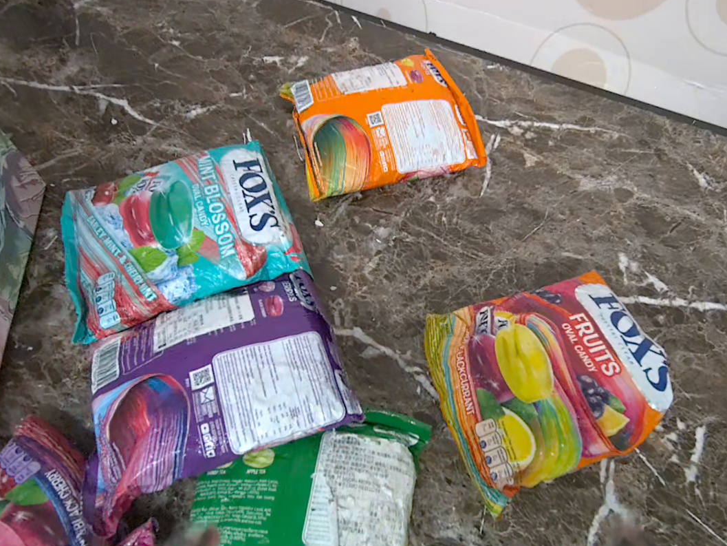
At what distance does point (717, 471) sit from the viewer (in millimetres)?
272

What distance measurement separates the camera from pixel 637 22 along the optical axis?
0.420 m

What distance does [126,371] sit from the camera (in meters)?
0.279

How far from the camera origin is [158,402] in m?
0.255

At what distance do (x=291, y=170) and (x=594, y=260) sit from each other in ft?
0.849

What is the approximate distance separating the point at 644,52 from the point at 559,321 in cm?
31.8

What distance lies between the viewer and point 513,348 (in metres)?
0.271

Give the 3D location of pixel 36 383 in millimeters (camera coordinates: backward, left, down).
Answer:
(-320, 209, 67)

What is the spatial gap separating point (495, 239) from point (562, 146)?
12.2 cm

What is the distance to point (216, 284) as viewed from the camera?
1.039ft

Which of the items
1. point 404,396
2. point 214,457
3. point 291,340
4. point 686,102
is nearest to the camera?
point 214,457

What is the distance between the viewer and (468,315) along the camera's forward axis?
1.020ft

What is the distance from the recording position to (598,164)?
399mm

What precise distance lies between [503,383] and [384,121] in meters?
0.224

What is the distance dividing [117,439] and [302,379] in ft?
0.322

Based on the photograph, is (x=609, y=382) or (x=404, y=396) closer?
(x=609, y=382)

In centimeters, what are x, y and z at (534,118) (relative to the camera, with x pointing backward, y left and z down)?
(-42.8, -16.4, -13.7)

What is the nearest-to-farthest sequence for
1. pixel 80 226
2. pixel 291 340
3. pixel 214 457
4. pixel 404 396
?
pixel 214 457
pixel 291 340
pixel 404 396
pixel 80 226

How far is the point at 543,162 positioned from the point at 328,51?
0.238 m

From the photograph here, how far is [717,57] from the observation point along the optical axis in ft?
1.339

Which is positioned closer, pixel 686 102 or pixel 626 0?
pixel 626 0

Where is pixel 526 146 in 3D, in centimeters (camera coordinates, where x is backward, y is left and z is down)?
(-41.1, -15.0, -10.8)
